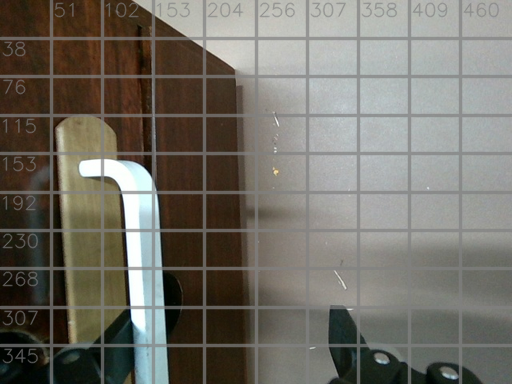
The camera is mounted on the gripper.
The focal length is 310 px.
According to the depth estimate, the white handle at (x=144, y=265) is 128 millimetres from the camera.
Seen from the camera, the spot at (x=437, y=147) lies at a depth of 216 millimetres.
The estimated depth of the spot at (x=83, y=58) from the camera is 140 millimetres.
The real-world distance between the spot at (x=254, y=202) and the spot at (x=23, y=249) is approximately 182 millimetres.
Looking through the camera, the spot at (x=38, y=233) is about 120 millimetres away.
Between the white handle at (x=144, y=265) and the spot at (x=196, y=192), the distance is 91 millimetres.
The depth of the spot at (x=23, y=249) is 115 millimetres.
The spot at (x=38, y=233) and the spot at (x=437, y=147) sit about 238 millimetres from each other.
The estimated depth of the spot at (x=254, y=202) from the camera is 275 millimetres.
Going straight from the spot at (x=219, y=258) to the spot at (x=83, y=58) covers 157 millimetres.
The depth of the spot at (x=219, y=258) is 240 millimetres.
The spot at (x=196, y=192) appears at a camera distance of 213 millimetres.
